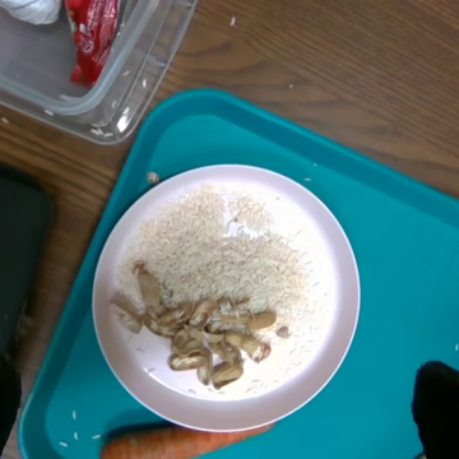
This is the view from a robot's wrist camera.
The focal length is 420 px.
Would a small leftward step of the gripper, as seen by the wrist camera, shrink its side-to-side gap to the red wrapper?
Yes
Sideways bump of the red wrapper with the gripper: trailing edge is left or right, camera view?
Right
